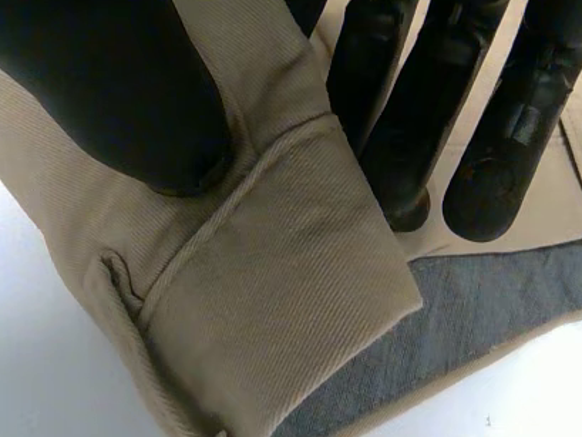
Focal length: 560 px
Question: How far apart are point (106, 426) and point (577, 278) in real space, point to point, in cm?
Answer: about 16.5 cm

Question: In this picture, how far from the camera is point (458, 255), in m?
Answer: about 0.187 m

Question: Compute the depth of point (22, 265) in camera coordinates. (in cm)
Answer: about 14.6 cm

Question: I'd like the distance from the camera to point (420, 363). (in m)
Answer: about 0.166 m

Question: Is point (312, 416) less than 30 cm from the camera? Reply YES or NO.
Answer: YES

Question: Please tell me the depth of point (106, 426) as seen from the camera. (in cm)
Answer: about 13.8 cm

